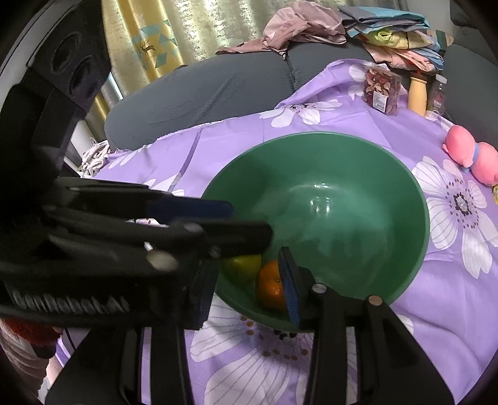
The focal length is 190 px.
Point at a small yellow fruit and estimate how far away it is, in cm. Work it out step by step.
Location: (241, 270)
Edge pixels: (223, 272), (259, 268)
Size in pixels = √((259 - 223)² + (272 - 268)²) = 36 px
Real size ≈ 3.1 cm
Distance from the camera = focal length × real size / size in pixels = 190 × 3.1 / 36 = 16.4 cm
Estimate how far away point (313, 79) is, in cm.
42.7
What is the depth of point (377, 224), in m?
0.176
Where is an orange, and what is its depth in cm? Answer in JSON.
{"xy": [268, 287], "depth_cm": 13.9}
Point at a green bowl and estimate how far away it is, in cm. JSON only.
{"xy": [348, 208], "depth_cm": 20.7}
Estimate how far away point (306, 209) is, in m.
0.229
